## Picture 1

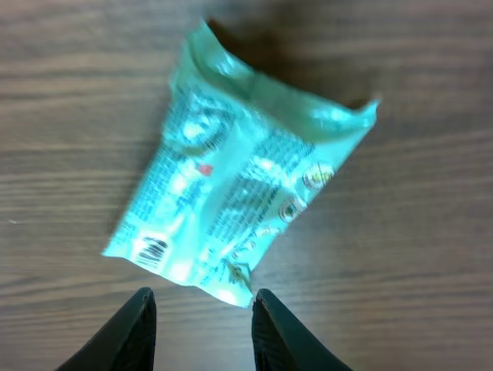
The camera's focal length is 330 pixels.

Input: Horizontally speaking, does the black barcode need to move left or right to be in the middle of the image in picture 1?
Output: right
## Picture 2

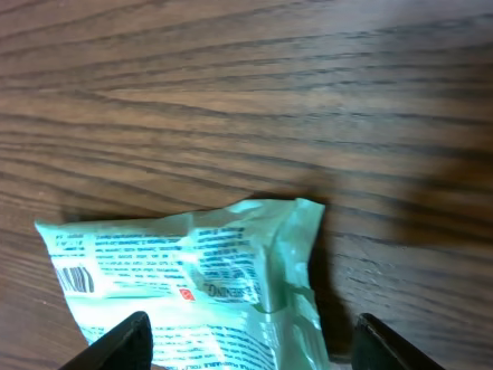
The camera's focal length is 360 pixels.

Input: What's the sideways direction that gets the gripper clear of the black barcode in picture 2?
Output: right
